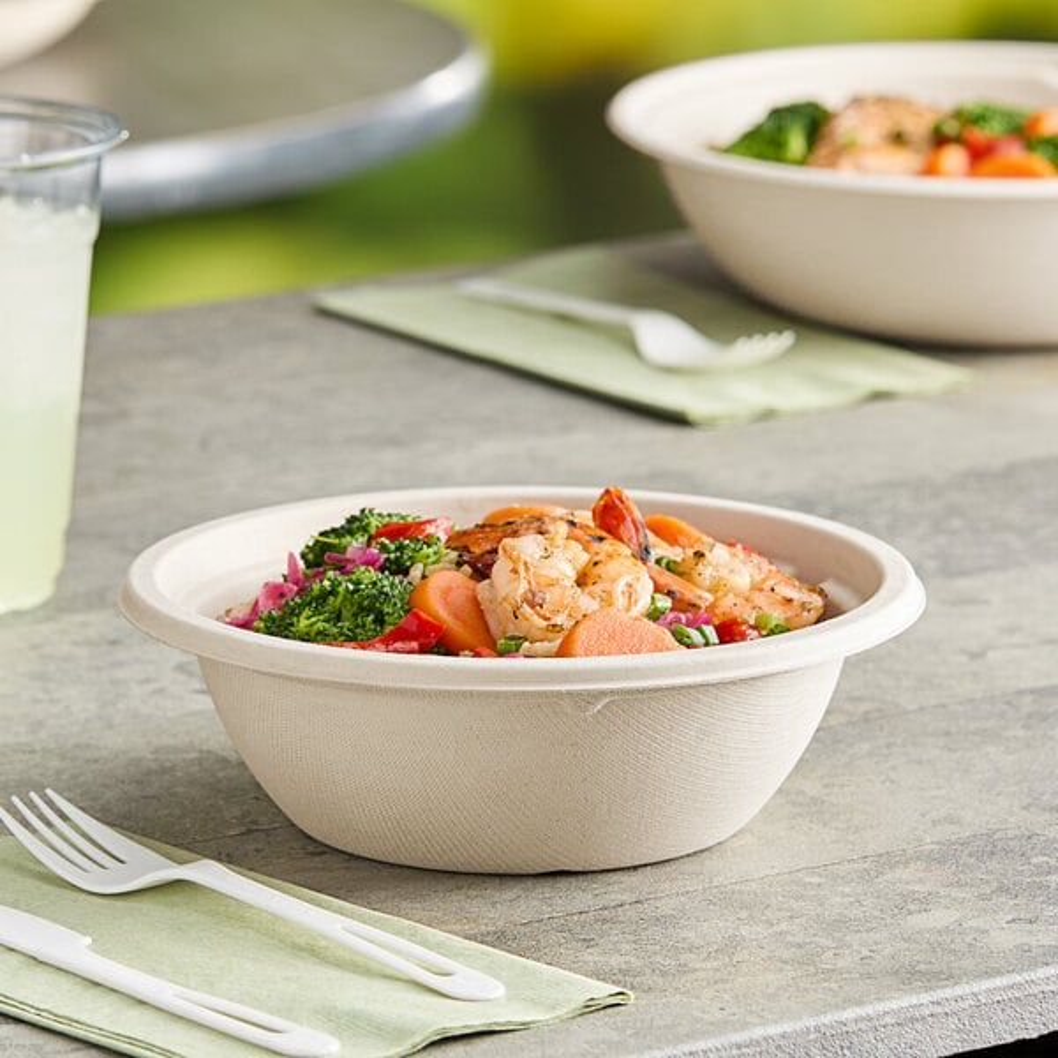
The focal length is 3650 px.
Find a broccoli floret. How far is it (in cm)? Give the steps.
Location: (341, 607)
Edges: (254, 628), (409, 591)
Size in the image = √((409 − 254)² + (628 − 591)²) = 159 px
Real size ≈ 4.0 cm
Depth = focal length × real size ÷ size in the image = 3650 × 4.0 ÷ 159 = 91.8 cm
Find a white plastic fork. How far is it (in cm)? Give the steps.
Location: (642, 327)
Edges: (459, 284), (780, 355)
Size in the image = √((780 − 459)² + (355 − 284)²) = 329 px
Real size ≈ 12.1 cm
Depth = focal length × real size ÷ size in the image = 3650 × 12.1 ÷ 329 = 134.2 cm
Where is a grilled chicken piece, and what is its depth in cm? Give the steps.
Location: (877, 136)
Edges: (812, 149), (944, 115)
Size in the image = √((944 − 812)² + (149 − 115)²) = 136 px
Real size ≈ 5.1 cm
Depth = focal length × real size ÷ size in the image = 3650 × 5.1 ÷ 136 = 136.9 cm
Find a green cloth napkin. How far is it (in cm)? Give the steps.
Location: (618, 358)
Edges: (321, 295), (956, 385)
Size in the image = √((956 − 321)² + (385 − 295)²) = 641 px
Real size ≈ 23.7 cm
Depth = focal length × real size ÷ size in the image = 3650 × 23.7 ÷ 641 = 135.0 cm
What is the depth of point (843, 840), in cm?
92.4
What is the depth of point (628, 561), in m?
0.911
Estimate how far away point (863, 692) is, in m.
1.017
